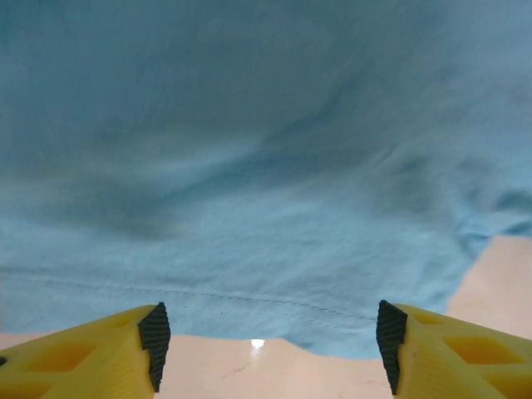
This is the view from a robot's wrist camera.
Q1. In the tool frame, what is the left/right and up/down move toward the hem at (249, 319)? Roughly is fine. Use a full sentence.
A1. The alignment correction needed for the hem at (249, 319) in the tool frame is 1 centimetre left and 3 centimetres down.

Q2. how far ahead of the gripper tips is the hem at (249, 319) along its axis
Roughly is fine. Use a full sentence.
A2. The approach-axis offset between the TCP and the hem at (249, 319) is 3 centimetres.

